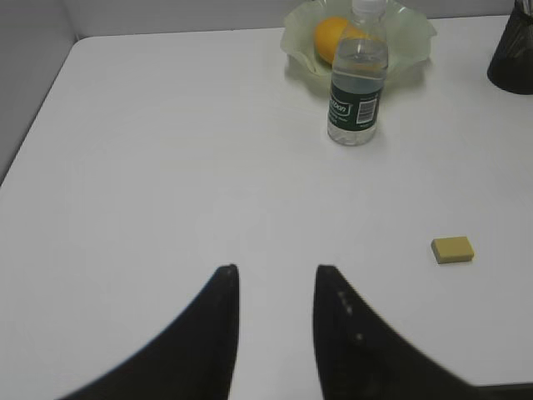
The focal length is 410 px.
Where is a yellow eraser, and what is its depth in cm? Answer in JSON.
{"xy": [448, 249], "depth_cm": 38.5}
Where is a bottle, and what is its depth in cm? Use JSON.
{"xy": [360, 66], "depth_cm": 42.2}
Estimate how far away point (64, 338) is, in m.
0.353
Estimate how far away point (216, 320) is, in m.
0.086
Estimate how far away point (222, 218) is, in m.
0.430
